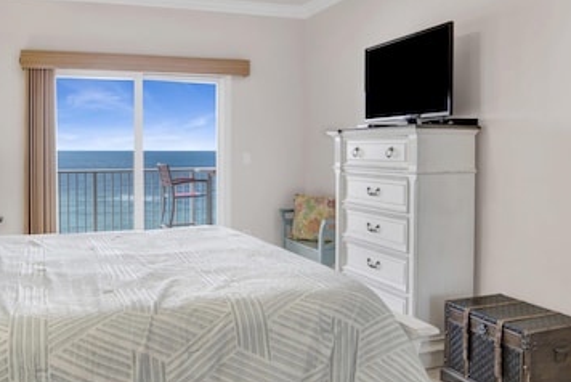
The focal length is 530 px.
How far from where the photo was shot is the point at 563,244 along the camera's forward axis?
9.41 ft

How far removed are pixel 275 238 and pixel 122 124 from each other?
185 centimetres

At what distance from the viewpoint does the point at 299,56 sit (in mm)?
5296

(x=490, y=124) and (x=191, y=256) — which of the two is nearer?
(x=191, y=256)

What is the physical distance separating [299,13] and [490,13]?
7.78ft

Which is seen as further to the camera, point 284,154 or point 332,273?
point 284,154

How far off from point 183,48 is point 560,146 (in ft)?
10.6

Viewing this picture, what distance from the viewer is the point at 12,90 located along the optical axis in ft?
13.9

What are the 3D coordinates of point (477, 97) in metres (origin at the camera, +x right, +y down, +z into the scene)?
(1.14, -0.57, 3.32)

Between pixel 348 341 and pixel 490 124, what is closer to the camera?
pixel 348 341

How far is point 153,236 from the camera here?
3019 millimetres

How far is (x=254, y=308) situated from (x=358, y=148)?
1.92m

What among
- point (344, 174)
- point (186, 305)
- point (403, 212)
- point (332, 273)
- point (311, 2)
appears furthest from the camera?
point (311, 2)

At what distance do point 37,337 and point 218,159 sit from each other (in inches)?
145

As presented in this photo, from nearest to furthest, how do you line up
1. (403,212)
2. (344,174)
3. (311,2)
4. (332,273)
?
(332,273) → (403,212) → (344,174) → (311,2)

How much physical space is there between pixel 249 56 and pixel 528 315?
334cm

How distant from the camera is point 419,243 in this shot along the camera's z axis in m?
3.15

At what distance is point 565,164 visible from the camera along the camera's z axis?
284cm

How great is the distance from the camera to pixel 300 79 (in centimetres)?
533

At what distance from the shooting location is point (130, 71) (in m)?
4.60

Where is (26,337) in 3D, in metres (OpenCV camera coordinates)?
(-0.79, 0.45, 1.58)

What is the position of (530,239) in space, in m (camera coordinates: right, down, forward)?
(1.29, 0.25, 3.04)

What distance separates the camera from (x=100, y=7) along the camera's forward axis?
4.47m
